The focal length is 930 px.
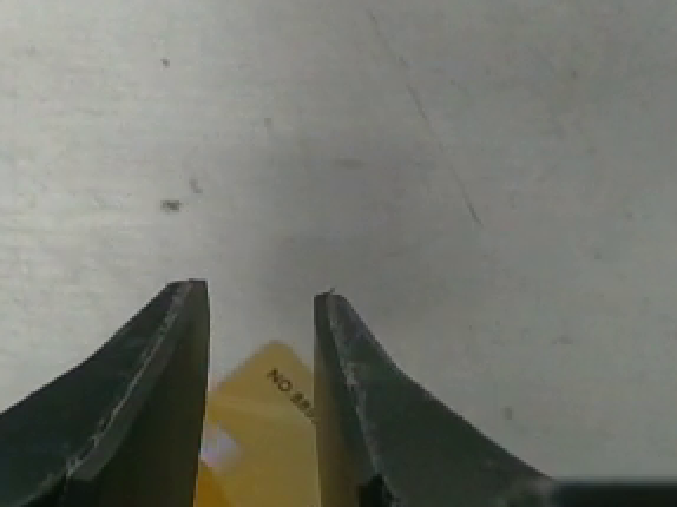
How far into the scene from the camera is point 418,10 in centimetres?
17.5

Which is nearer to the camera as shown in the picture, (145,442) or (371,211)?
(145,442)

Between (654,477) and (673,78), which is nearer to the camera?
(673,78)

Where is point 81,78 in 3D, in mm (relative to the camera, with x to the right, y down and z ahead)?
(-50, -34, 177)

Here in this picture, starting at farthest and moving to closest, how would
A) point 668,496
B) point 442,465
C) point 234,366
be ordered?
point 234,366
point 442,465
point 668,496

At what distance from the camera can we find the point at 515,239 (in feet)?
0.622

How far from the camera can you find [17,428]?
88 mm

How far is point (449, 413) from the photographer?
0.096 m

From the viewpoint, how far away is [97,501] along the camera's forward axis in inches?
2.83

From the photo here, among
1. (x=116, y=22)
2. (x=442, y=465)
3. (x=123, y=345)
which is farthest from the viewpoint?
(x=116, y=22)

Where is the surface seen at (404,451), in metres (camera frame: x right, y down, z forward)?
(0.006, 0.018, 0.085)

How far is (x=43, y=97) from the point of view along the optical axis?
0.178 m

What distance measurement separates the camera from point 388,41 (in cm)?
17.7

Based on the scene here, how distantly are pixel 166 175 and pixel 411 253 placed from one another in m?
0.052

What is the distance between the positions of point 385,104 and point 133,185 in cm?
5.3

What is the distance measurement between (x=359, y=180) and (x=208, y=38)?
1.59 inches

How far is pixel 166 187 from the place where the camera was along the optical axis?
0.184 meters

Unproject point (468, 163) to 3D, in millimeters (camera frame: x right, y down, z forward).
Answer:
(25, -18, 185)

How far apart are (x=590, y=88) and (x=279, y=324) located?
0.078 meters

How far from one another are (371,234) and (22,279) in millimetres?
73

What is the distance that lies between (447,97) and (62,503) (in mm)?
129

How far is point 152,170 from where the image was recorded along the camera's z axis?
0.183 meters

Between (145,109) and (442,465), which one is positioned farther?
(145,109)
